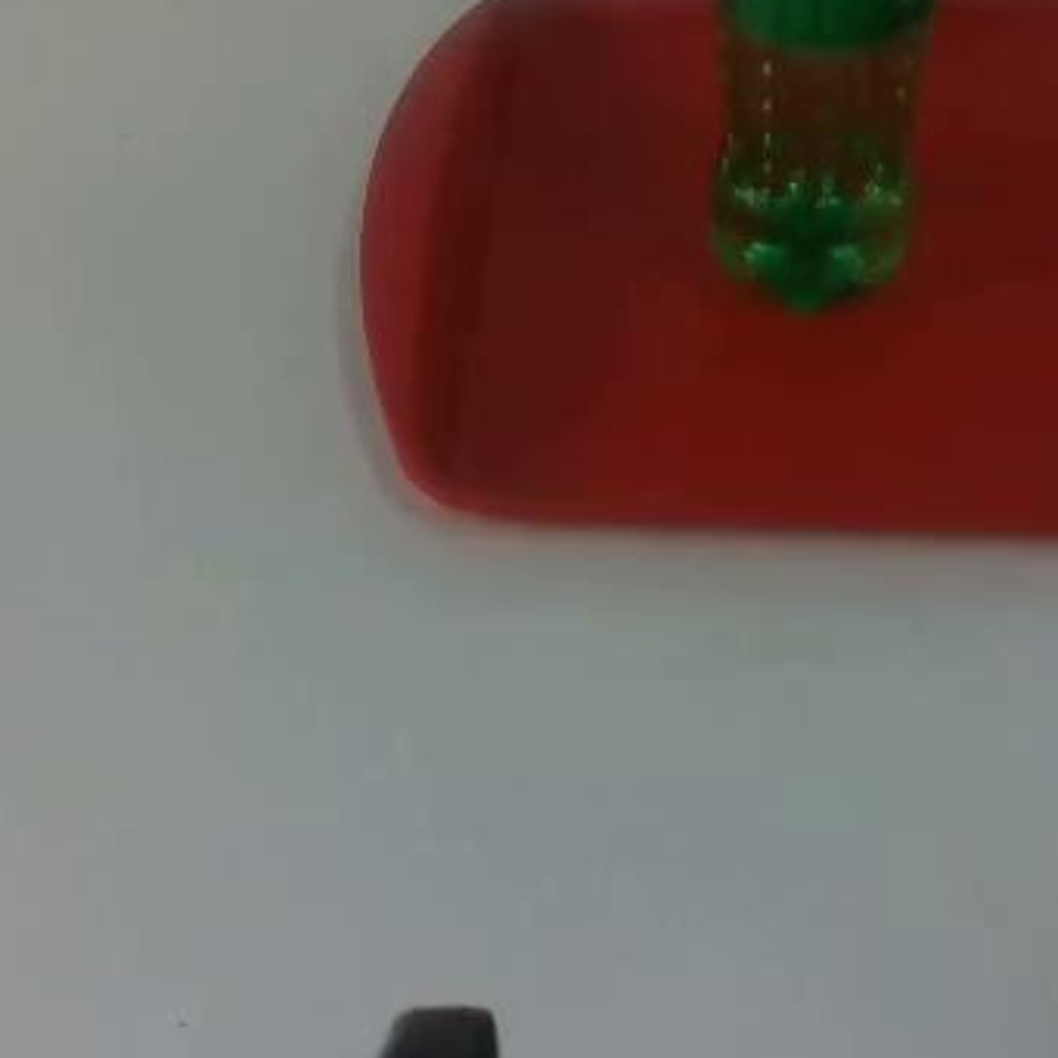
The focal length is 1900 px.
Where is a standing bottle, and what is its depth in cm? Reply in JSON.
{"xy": [817, 116], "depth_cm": 52.9}
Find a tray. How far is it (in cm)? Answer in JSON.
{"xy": [1034, 429], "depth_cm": 54.1}
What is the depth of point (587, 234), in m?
0.604
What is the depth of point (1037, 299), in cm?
57.5
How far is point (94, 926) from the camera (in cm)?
45.4
